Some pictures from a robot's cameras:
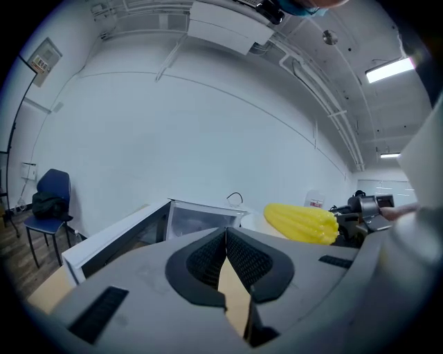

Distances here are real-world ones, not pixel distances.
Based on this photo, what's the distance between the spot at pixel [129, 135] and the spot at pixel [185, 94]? 658 mm
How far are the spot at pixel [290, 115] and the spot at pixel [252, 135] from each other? 872 mm
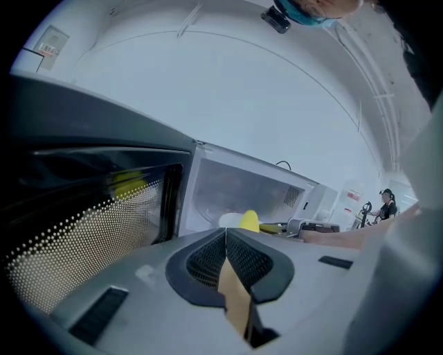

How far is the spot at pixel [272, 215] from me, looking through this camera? 327 mm
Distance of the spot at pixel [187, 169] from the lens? 165 mm
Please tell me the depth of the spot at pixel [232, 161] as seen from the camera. 199 mm
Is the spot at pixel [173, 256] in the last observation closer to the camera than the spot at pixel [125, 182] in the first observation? yes
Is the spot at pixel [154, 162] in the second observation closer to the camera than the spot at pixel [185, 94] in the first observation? yes
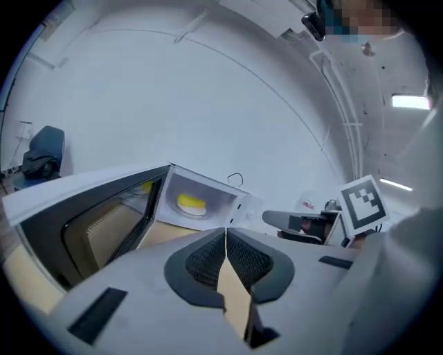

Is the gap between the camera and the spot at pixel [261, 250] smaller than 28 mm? no
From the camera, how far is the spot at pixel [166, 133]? 714 mm
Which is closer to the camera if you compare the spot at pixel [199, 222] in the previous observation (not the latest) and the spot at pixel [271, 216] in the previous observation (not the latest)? the spot at pixel [199, 222] in the previous observation (not the latest)
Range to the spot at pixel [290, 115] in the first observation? 1282 mm
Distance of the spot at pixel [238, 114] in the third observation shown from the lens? 860 mm
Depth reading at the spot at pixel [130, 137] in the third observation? 621 mm
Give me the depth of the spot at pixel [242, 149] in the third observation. 953 mm
